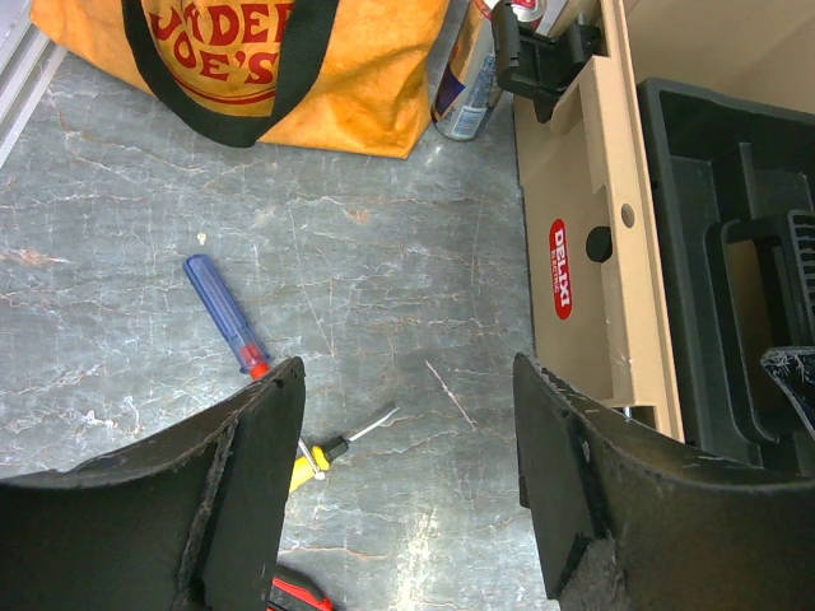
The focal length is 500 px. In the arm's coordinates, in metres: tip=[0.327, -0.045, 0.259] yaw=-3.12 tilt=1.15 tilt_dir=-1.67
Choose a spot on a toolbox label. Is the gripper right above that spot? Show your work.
Toolbox label: pixel (562, 280)
Where the gripper would land: (331, 418)
Error right in the image ≈ 0.161 m
Error up in the image ≈ 0.099 m
Image right, in the arm's axes = (cos(yaw), sin(yaw)) = (cos(-3.12), sin(-3.12)) = (-1.000, -0.022)
Image up, in the arm's axes = (-sin(yaw), cos(yaw)) = (0.022, -1.000)
Move = error right · image right + error up · image up = 0.161 · (-1.000, -0.022) + 0.099 · (0.022, -1.000) = (-0.159, -0.103) m
New position = tip + move = (0.327, -0.045) + (-0.159, -0.103) = (0.168, -0.148) m
Distance to move = √((-0.159)² + (-0.103)²) = 0.189 m
Lined up (within 0.02 m)? 0.189 ≥ 0.02, so no
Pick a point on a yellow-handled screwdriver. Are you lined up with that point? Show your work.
Yellow-handled screwdriver: pixel (335, 448)
Where the gripper would land: (331, 418)
Error right in the image ≈ 0.003 m
Error up in the image ≈ -0.022 m
Image right, in the arm's axes = (cos(yaw), sin(yaw)) = (cos(-3.12), sin(-3.12)) = (-1.000, -0.022)
Image up, in the arm's axes = (-sin(yaw), cos(yaw)) = (0.022, -1.000)
Move = error right · image right + error up · image up = 0.003 · (-1.000, -0.022) + (-0.022) · (0.022, -1.000) = (-0.003, 0.022) m
New position = tip + move = (0.327, -0.045) + (-0.003, 0.022) = (0.324, -0.023) m
Distance to move = √((-0.003)² + 0.022²) = 0.022 m
Lined up (within 0.02 m)? 0.022 ≥ 0.02, so no
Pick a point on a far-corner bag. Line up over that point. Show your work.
Far-corner bag: pixel (307, 73)
Where the gripper would land: (331, 418)
Error right in the image ≈ -0.035 m
Error up in the image ≈ 0.222 m
Image right, in the arm's axes = (cos(yaw), sin(yaw)) = (cos(-3.12), sin(-3.12)) = (-1.000, -0.022)
Image up, in the arm's axes = (-sin(yaw), cos(yaw)) = (0.022, -1.000)
Move = error right · image right + error up · image up = -0.035 · (-1.000, -0.022) + 0.222 · (0.022, -1.000) = (0.040, -0.221) m
New position = tip + move = (0.327, -0.045) + (0.040, -0.221) = (0.367, -0.266) m
Distance to move = √(0.040² + (-0.221)²) = 0.225 m
Lined up before moving (within 0.02 m)? 0.225 ≥ 0.02, so no
